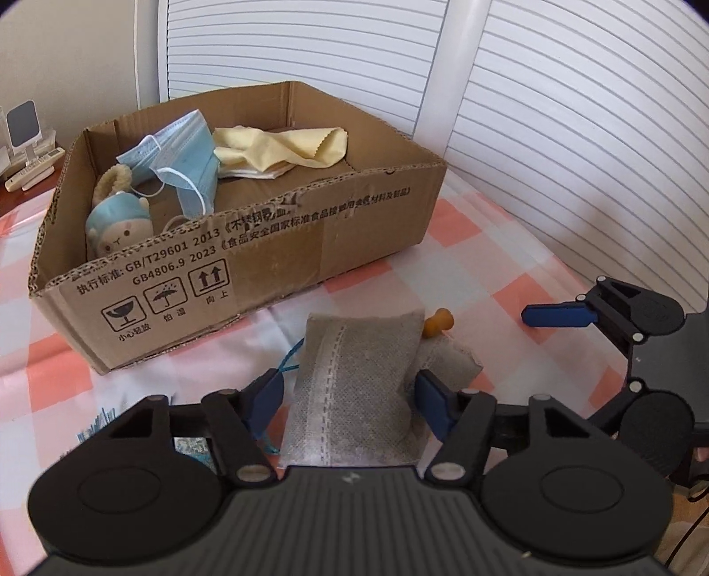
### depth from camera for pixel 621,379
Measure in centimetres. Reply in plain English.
From where the picture was taken, pixel 621,379 is about 19.9 centimetres away.

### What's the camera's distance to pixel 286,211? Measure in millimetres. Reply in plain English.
Relative to the camera, pixel 286,211 sits at a depth of 153 millimetres.

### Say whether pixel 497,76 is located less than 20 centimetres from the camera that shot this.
no

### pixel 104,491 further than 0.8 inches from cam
yes

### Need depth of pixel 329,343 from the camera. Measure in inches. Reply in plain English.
The range from the camera to pixel 329,343 is 6.4 inches.

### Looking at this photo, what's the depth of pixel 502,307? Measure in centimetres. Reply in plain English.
The estimated depth of pixel 502,307 from the camera is 23.2 centimetres.

